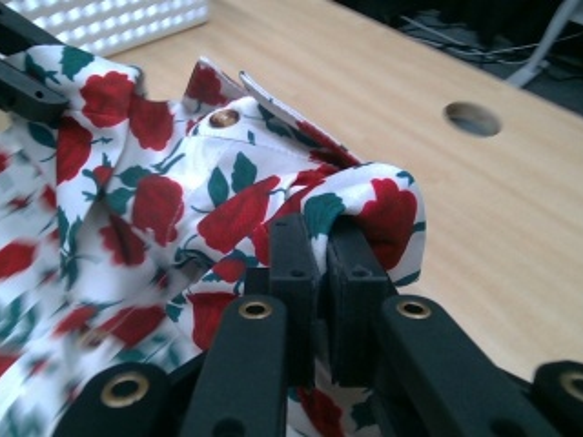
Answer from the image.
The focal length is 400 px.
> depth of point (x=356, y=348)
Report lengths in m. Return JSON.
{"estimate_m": 0.078}
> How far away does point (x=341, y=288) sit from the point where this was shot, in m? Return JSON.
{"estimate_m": 0.077}
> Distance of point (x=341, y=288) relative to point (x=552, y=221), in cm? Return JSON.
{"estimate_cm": 27.0}
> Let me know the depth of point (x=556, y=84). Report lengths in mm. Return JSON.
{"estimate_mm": 1756}
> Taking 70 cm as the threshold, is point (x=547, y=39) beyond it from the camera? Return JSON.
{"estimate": true}
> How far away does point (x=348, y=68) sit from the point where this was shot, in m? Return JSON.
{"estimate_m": 0.385}
